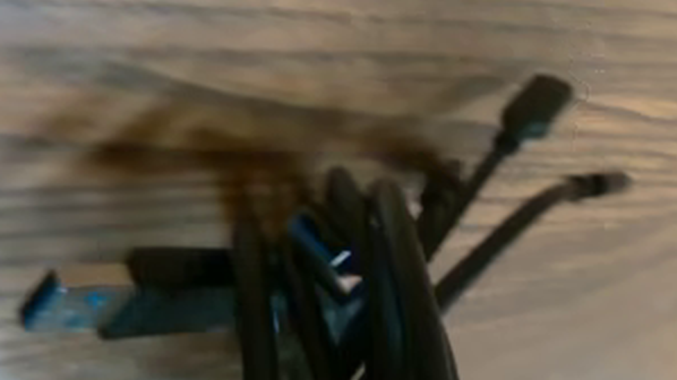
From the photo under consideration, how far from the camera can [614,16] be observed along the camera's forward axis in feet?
0.697

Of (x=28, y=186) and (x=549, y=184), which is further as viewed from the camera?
(x=549, y=184)

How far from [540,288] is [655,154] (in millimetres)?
70

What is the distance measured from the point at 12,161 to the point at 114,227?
0.023 m

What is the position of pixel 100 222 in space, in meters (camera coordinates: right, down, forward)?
(-0.043, 0.007, 0.144)

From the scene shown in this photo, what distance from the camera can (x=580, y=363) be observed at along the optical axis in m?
0.338

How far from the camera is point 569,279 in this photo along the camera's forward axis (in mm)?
283

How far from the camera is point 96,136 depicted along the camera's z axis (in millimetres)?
136

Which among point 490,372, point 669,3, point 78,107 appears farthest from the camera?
point 490,372

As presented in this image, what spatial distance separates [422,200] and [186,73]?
0.080 meters

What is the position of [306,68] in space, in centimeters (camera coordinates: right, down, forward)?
(-0.6, -2.4, 15.5)

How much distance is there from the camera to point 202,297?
0.527 feet

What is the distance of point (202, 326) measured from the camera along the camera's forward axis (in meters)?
0.169

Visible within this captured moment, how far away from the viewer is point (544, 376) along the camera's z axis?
31.8 cm

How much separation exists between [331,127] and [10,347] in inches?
3.01

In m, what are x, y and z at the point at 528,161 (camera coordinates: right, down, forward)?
(0.059, -0.009, 0.223)

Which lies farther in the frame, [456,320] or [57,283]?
[456,320]

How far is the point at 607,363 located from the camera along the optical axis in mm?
362

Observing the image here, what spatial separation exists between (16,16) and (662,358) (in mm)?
414

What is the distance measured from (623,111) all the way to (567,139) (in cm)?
3.0

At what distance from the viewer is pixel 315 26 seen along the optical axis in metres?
0.152

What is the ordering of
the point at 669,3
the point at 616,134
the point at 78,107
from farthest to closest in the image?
the point at 616,134 → the point at 669,3 → the point at 78,107

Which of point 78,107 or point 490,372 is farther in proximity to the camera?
point 490,372
